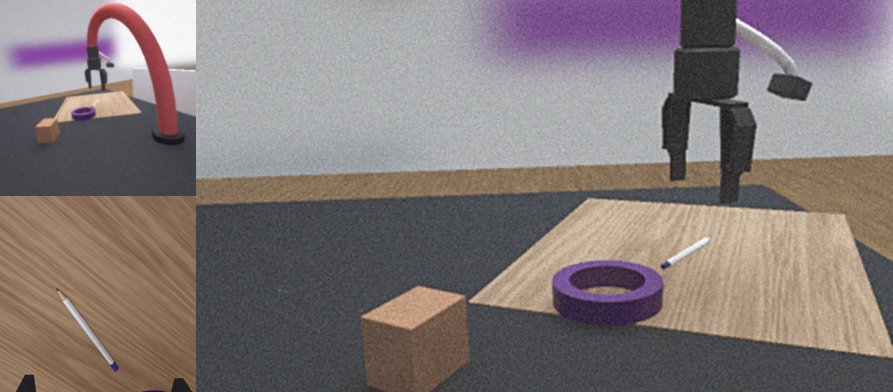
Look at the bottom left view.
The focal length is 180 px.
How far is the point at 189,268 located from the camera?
0.185m

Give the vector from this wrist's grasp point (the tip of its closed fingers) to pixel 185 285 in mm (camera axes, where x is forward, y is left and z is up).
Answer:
(57, -88, 79)

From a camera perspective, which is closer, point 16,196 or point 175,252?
point 16,196

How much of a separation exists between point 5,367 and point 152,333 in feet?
0.639

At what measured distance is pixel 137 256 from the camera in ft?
0.591

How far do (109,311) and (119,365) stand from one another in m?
0.080

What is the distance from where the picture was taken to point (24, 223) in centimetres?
16.7

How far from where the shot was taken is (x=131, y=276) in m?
0.188

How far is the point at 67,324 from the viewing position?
20.9 cm

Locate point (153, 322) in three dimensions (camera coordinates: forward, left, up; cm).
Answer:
(20.8, -6.4, -3.2)

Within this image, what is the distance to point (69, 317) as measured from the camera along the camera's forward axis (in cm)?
20.5

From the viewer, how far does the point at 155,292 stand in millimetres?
194

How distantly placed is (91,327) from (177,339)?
0.103 m

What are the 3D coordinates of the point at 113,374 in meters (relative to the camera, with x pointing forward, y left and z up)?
(0.237, -0.020, -0.107)

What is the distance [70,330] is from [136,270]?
0.102m

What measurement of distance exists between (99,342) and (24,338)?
93 millimetres

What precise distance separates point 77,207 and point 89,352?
0.543ft

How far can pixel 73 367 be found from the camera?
0.233 meters

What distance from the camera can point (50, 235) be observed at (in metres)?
0.171

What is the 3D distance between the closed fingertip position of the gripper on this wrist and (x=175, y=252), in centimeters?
13.9

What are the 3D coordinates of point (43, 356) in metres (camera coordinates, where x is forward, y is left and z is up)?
(0.226, 0.071, -0.081)

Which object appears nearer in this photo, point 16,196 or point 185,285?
point 16,196

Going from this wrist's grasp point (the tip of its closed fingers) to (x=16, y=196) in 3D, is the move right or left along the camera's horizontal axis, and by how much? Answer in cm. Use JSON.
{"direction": "left", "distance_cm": 7.8}
